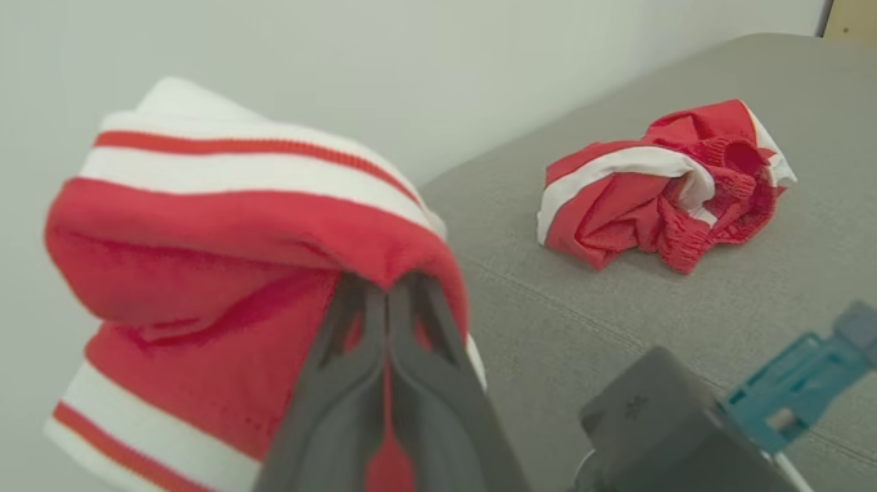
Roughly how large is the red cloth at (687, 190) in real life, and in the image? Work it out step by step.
Actual size ≈ 21.0 cm
Edges: (545, 245), (782, 154)
Apparent size = √((782 − 545)² + (245 − 154)²) = 254 px
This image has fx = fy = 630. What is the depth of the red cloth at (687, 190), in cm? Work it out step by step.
Distance = focal length × actual size ÷ apparent size = 630 × 21.0 ÷ 254 = 52.1 cm
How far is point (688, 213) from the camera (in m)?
0.507
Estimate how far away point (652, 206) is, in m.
0.488
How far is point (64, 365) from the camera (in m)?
0.520
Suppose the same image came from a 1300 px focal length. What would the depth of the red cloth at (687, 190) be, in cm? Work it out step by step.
Distance = focal length × actual size ÷ apparent size = 1300 × 21.0 ÷ 254 = 107.5 cm
